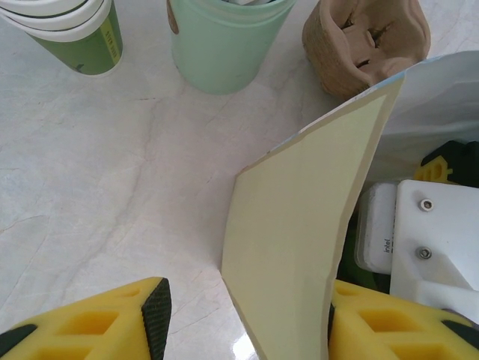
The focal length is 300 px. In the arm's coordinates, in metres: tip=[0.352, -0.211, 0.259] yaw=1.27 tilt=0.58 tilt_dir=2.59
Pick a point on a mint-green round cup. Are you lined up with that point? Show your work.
Mint-green round cup: pixel (224, 45)
Where the gripper would land: (201, 234)
Gap right in the image ≈ 0.012 m
Gap up in the image ≈ 0.157 m
Image right, in the arm's axes = (cos(yaw), sin(yaw)) = (cos(1.27), sin(1.27)) = (0.296, 0.955)
Image up, in the arm's axes = (-sin(yaw), cos(yaw)) = (-0.955, 0.296)
Move = gap right × image right + gap up × image up = 0.012 × (0.296, 0.955) + 0.157 × (-0.955, 0.296) = (-0.146, 0.058) m
New position = tip + move = (0.352, -0.211) + (-0.146, 0.058) = (0.206, -0.153) m
Distance to move = √((-0.146)² + 0.058²) = 0.157 m
Lined up (within 0.02 m)? 0.157 ≥ 0.02, so no
